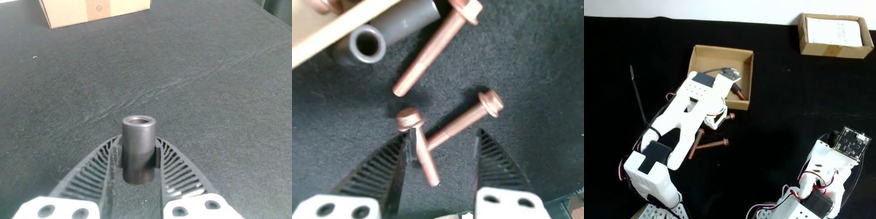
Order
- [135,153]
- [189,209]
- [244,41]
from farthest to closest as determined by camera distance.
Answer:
[244,41]
[135,153]
[189,209]

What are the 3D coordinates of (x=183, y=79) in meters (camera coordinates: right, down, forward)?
(0.047, -0.043, 0.300)

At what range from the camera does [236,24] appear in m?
0.398

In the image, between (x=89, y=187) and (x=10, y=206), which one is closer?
(x=89, y=187)

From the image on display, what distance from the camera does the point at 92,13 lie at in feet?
1.166

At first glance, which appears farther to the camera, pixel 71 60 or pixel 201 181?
pixel 71 60

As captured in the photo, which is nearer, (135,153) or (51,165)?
(135,153)

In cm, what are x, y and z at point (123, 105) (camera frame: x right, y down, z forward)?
(-3.7, -0.6, 26.6)

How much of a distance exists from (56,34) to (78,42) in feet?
0.135

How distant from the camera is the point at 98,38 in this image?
0.339 metres

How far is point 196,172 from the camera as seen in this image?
3.79 inches

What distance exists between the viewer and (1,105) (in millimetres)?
251

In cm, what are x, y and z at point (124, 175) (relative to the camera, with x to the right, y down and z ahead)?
(-1.6, 4.0, 12.5)

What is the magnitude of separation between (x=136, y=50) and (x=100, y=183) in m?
0.270

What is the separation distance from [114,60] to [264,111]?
22.6 cm

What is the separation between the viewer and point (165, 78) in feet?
0.982

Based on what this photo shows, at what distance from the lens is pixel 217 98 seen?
28.5cm

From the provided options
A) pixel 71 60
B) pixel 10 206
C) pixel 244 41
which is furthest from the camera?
pixel 244 41

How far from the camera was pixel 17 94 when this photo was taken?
26.2 cm

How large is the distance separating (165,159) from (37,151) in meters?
0.171

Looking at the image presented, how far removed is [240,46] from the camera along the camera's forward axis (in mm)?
358

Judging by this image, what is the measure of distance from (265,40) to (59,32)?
359 mm
